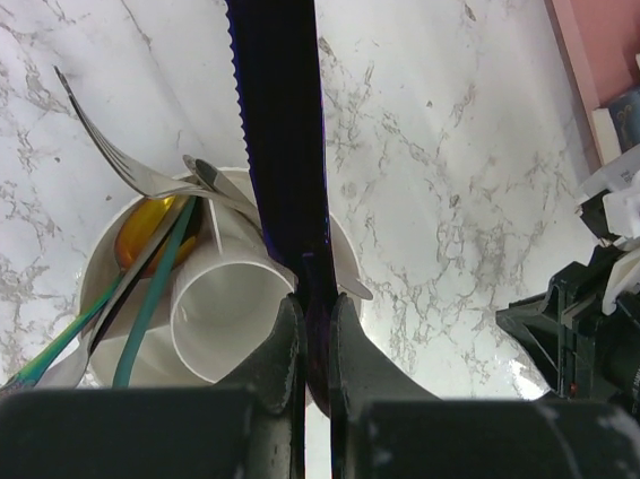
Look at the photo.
What distance is the point at 157,270 from the camera at? (in m) Digits only.
0.24
What distance is the point at 54,146 from the camera at? (in m) Digits only.
0.28
is the point at 302,179 more distant from the lens than the point at 160,321
no
The point at 634,293 or the point at 348,106: which one is nearer the camera?
point at 634,293
What's the z-distance of the point at 426,311 from the camera? (in m) Digits only.
0.38
